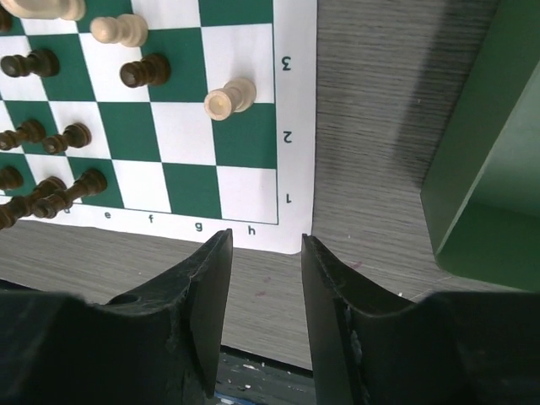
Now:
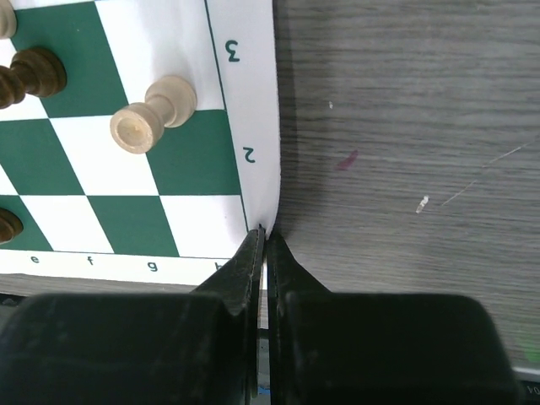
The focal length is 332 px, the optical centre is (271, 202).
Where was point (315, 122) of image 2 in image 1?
[339, 243]
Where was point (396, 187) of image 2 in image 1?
[382, 285]
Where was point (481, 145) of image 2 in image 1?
[432, 271]
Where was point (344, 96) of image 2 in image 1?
[357, 233]
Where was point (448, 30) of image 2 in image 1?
[414, 214]
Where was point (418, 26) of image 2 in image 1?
[399, 209]
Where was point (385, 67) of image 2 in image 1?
[380, 224]
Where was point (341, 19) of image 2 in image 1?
[359, 199]
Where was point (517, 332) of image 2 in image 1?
hidden
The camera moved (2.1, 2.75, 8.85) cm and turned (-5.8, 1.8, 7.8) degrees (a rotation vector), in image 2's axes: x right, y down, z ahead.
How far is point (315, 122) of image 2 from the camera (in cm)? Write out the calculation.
In image 1: (339, 243)
Lens distortion: small
With the camera's turn undone = (339, 243) rotated by (5.8, -1.8, -7.8) degrees = (330, 200)
Shift in y = 200 - 122 = 78 px
Pixels from centre = 200 - 202 = -2 px
Depth = (focal length · move down - pixels from centre · move ahead) / shift = (332 · 2.75 - (-2) · 8.85) / 78 = (913 - (-17.7)) / 78 = 930.7 / 78 = 11.9 cm
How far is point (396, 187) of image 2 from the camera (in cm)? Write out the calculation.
In image 1: (382, 285)
Lens distortion: small
With the camera's turn undone = (382, 285) rotated by (5.8, -1.8, -7.8) degrees = (376, 235)
Shift in y = 235 - 187 = 48 px
Pixels from centre = 235 - 202 = 33 px
Depth = (focal length · move down - pixels from centre · move ahead) / shift = (332 · 2.75 - 33 · 8.85) / 48 = (913 - 292.05) / 48 = 620.95 / 48 = 12.9 cm
